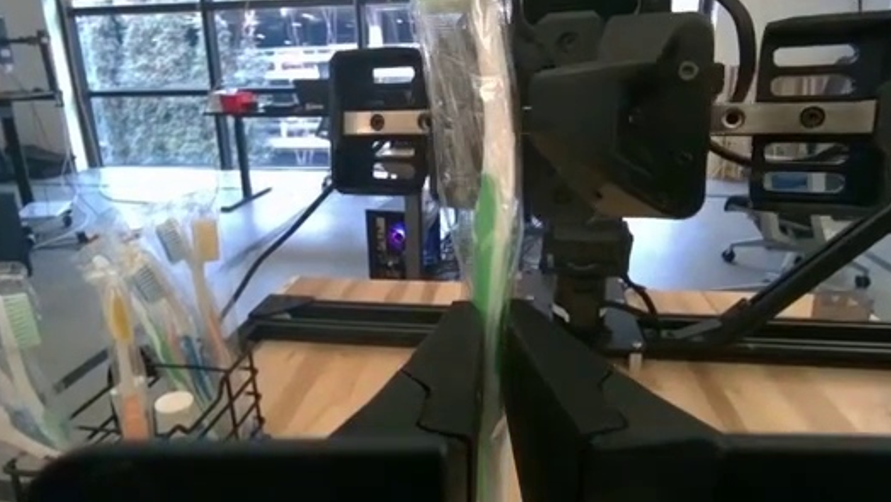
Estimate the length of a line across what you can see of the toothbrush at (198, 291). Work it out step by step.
Actual size: about 11.1 cm
Opposite edges: (166, 222), (231, 363)
Apparent size = sqrt((231 - 166)^2 + (363 - 222)^2) = 155 px
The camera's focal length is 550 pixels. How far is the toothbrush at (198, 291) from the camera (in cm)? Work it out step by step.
Distance from the camera = focal length * actual size / apparent size = 550 * 11.1 / 155 = 39.4 cm
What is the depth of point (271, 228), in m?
3.78
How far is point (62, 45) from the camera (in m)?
4.69
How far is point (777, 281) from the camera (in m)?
0.54
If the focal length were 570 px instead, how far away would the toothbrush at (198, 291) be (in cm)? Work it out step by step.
Distance from the camera = focal length * actual size / apparent size = 570 * 11.1 / 155 = 40.8 cm
